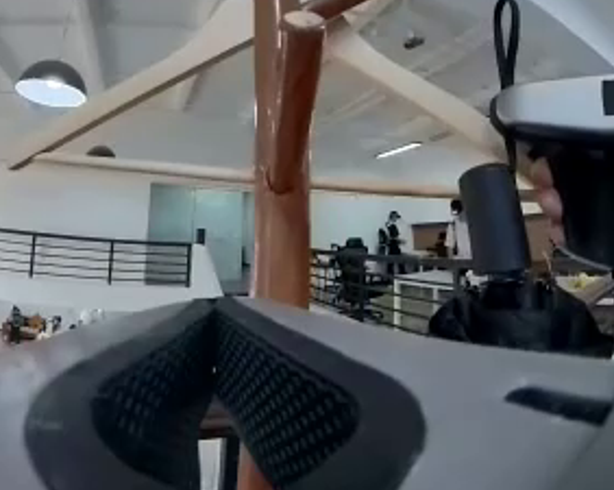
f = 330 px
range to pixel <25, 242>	485.1 cm
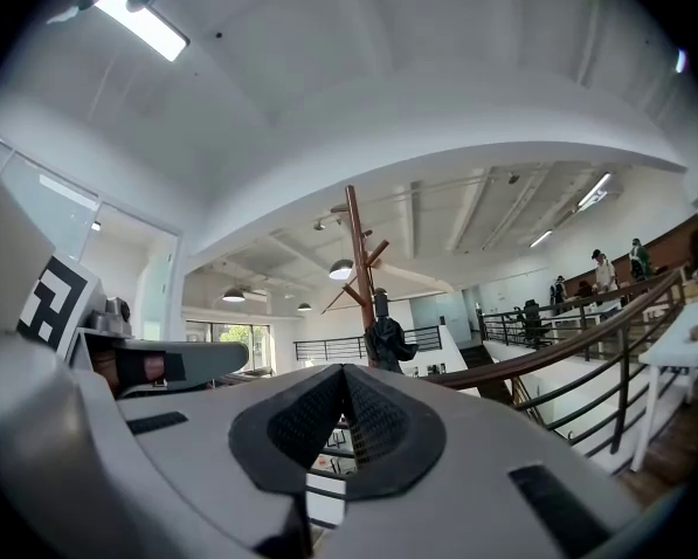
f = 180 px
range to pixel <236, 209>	151.6 cm
